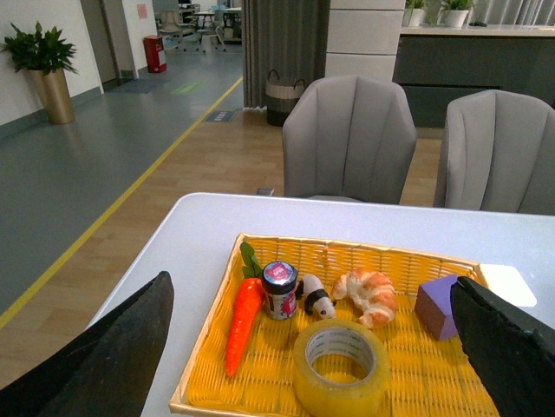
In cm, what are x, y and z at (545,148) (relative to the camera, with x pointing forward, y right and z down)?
(99.6, 78.3, -18.5)

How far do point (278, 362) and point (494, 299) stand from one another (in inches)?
15.90

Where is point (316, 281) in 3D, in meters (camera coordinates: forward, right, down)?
(0.513, 0.060, 0.102)

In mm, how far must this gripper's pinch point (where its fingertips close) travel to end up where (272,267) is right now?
379

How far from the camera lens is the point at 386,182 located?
115.8 cm

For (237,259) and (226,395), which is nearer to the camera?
(226,395)

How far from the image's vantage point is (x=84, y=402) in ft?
0.205

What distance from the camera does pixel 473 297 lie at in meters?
0.089

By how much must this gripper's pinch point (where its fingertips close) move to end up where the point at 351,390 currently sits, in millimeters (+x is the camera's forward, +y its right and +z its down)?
(256, 69, 163)

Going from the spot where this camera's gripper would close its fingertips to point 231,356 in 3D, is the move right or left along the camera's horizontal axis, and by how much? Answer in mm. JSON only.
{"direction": "left", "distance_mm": 66}

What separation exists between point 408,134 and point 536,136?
0.357 metres

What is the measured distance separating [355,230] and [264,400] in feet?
1.359

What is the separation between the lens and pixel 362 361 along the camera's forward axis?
42.5 centimetres

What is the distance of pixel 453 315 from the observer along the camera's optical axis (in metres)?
0.099

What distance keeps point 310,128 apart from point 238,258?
753 millimetres

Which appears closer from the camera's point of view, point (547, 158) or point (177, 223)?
point (177, 223)

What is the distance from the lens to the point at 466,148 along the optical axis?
1.004 meters

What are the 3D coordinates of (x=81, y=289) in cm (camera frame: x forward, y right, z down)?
(155.7, -88.1, 34.8)

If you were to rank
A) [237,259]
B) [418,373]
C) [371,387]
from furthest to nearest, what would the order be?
[237,259] → [418,373] → [371,387]

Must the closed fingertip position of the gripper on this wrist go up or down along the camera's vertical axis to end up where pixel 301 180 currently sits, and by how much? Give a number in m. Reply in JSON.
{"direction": "up", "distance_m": 0.140}

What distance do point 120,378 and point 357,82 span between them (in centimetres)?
116.2

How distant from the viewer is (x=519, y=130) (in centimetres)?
99.9

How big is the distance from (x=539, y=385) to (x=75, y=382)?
0.090 m

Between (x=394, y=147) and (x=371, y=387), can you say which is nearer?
(x=371, y=387)

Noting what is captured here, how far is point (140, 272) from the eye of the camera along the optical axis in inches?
24.38

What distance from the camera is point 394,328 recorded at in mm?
493

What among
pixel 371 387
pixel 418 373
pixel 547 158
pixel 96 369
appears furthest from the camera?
pixel 547 158
